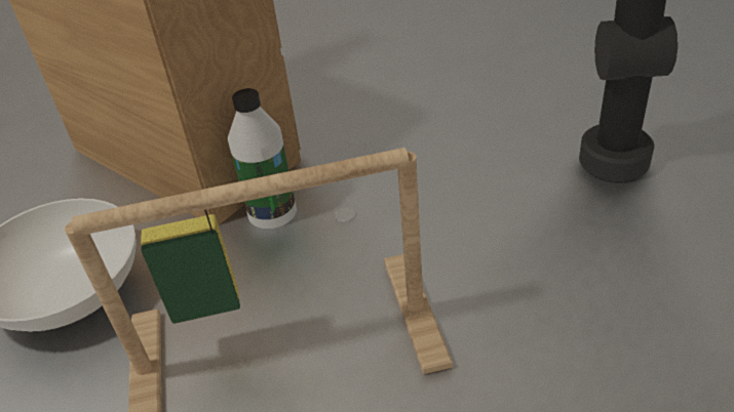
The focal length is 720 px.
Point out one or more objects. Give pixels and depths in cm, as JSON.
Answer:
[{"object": "sponge", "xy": [190, 269], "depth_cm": 65.4}, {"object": "bottle", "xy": [260, 158], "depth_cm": 81.7}, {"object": "bowl", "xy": [40, 269], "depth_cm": 85.9}]

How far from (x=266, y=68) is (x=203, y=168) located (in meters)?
0.144

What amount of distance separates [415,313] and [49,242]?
46.1 centimetres

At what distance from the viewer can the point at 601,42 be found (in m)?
0.826

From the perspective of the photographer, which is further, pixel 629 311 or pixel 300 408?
pixel 629 311

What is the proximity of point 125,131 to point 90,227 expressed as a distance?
0.342 metres

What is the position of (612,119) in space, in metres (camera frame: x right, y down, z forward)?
(0.294, -0.104, 0.863)

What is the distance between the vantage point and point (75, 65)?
887 millimetres

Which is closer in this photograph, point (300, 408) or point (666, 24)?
point (300, 408)

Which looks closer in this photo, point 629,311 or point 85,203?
point 629,311

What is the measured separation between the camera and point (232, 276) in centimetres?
68.9

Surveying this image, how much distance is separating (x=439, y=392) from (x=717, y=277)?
330 millimetres

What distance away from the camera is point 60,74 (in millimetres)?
934

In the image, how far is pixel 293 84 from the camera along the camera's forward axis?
3.749 ft

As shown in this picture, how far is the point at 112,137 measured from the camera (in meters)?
0.944

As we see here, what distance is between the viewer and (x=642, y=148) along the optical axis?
0.889 meters

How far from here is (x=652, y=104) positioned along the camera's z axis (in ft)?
3.338

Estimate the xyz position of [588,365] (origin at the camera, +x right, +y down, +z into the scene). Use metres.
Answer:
(0.216, 0.155, 0.697)
